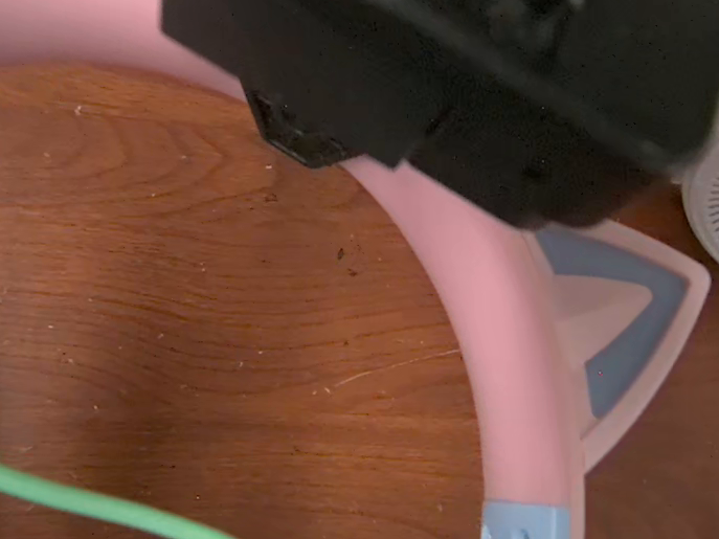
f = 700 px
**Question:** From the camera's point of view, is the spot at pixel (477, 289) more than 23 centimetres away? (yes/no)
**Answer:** no

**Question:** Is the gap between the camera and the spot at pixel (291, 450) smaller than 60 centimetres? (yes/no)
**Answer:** yes

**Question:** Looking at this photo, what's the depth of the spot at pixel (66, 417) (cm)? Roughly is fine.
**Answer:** That's 24 centimetres.

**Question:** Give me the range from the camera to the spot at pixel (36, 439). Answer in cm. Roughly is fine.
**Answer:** About 23 centimetres from the camera.

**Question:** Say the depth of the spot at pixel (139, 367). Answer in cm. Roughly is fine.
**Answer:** About 25 centimetres.

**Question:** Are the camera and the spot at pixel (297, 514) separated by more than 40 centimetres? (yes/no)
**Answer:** no

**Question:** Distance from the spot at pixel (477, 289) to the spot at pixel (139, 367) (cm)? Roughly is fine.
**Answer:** approx 15 centimetres

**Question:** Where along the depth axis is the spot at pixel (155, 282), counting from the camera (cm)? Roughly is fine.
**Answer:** About 25 centimetres.

